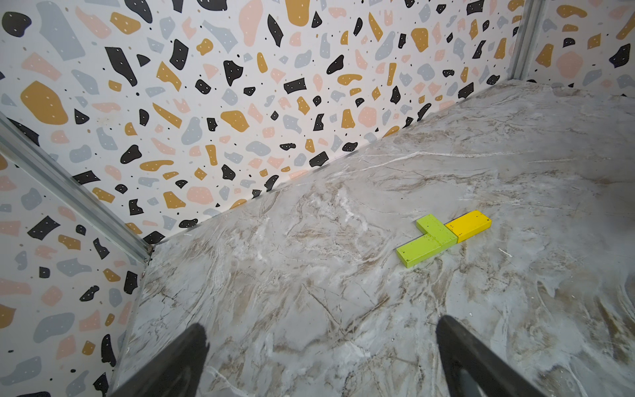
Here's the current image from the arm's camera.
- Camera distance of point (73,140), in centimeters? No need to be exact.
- Point (73,140) sits about 41cm away.
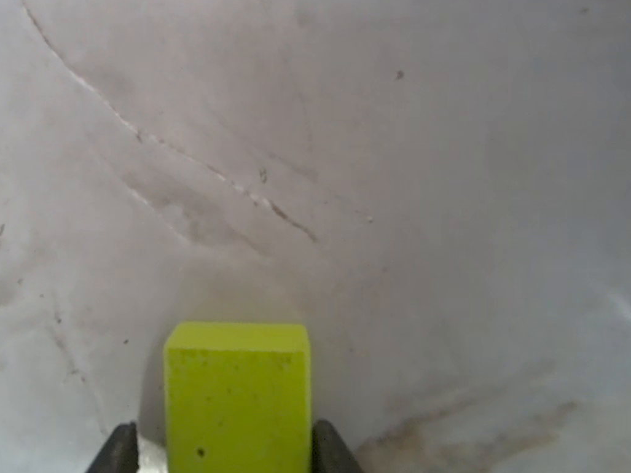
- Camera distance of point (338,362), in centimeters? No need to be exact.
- Point (338,362) sits about 10cm away.
